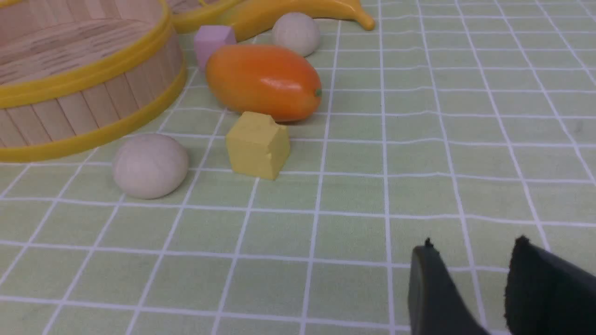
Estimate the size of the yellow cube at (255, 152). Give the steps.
Actual size ~ 4.7 cm
Endpoints: (251, 175), (264, 114)
Size in pixels = sqrt((264 - 251)**2 + (175 - 114)**2) = 62 px
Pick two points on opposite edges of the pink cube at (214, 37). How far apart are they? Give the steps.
Actual size ~ 4.3 cm
Endpoints: (195, 53), (228, 26)
Size in pixels = sqrt((228 - 195)**2 + (53 - 26)**2) = 43 px
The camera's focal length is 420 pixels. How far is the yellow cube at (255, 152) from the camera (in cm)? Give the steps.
Depth = focal length * actual size / size in pixels = 420 * 4.7 / 62 = 31.8 cm
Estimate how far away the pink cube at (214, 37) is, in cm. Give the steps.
Depth = focal length * actual size / size in pixels = 420 * 4.3 / 43 = 42.0 cm
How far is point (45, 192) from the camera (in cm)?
32.5
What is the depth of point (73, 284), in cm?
26.4
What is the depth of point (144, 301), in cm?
25.3
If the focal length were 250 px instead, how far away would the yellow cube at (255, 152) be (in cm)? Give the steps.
Depth = focal length * actual size / size in pixels = 250 * 4.7 / 62 = 19.0 cm
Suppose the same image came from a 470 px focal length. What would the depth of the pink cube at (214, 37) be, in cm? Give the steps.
Depth = focal length * actual size / size in pixels = 470 * 4.3 / 43 = 47.0 cm
